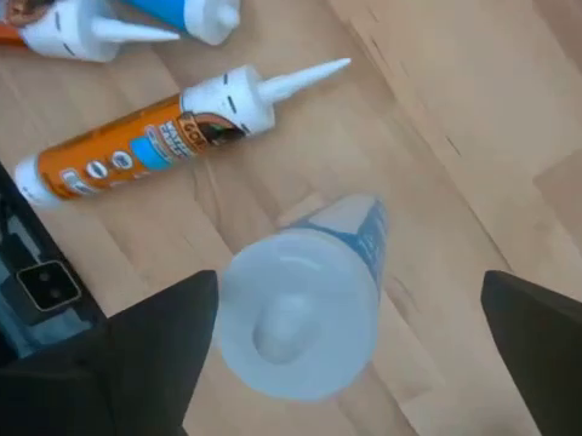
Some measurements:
[request] Distance between pixel column 186, row 201 and pixel column 457, row 201 please
(Unit: cm)
[reply] The actual distance between pixel column 186, row 201 and pixel column 457, row 201 is close to 22.7 cm.
[request] What distance separates pixel column 167, row 141 from the camera? (Unit: cm)
[reply] By my estimate, pixel column 167, row 141 is 29.9 cm from the camera.
[request] please estimate depth for pixel column 440, row 33
(Unit: cm)
[reply] The depth of pixel column 440, row 33 is 28.0 cm.
[request] In this picture, how far from the camera is pixel column 86, row 320? (Unit: cm)
[reply] Measured from the camera, pixel column 86, row 320 is 38.8 cm away.
[request] Find which of pixel column 186, row 201 and pixel column 554, row 124 lies farther from the camera.
[reply] Of pixel column 186, row 201 and pixel column 554, row 124, the one sitting further away is pixel column 186, row 201.
